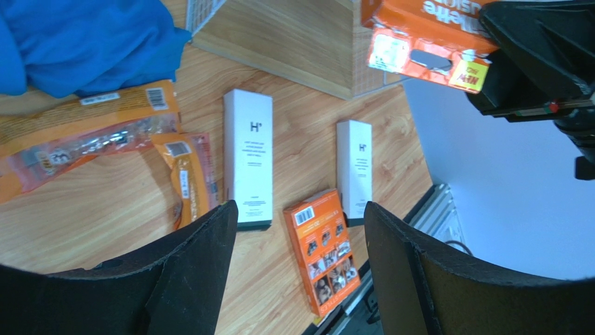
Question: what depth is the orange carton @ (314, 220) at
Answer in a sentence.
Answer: The z-distance from the camera to the orange carton @ (314, 220) is 0.458 m.

